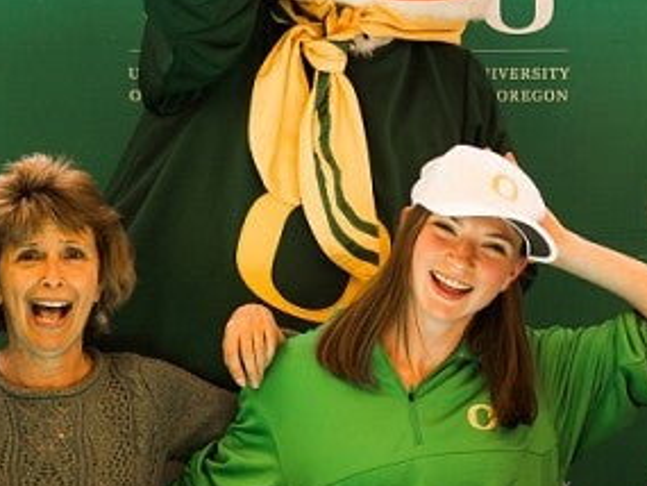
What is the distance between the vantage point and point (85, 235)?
9.75 feet

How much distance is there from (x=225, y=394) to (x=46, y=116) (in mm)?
918

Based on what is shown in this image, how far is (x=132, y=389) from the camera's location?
302 cm

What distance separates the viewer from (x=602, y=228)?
385cm

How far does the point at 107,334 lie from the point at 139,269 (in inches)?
4.5

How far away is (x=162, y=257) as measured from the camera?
3145mm

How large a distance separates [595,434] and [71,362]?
2.61 feet

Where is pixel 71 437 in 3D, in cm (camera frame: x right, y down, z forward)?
(-37, 28, 295)

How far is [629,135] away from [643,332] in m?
0.92

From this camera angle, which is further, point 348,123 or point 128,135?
point 128,135

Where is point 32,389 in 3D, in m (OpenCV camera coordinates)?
(-0.43, 0.22, 2.99)

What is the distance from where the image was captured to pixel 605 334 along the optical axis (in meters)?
3.04

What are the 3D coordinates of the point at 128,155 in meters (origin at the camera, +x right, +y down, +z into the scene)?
(-0.31, -0.14, 3.24)

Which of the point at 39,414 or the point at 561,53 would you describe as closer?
the point at 39,414

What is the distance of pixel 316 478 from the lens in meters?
2.91

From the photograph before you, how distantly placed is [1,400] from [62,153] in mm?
921

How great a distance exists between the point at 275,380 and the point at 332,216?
28 cm

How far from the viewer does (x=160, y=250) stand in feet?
10.3

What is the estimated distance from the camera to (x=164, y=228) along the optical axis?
3.14 metres

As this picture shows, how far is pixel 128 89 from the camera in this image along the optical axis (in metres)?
3.80
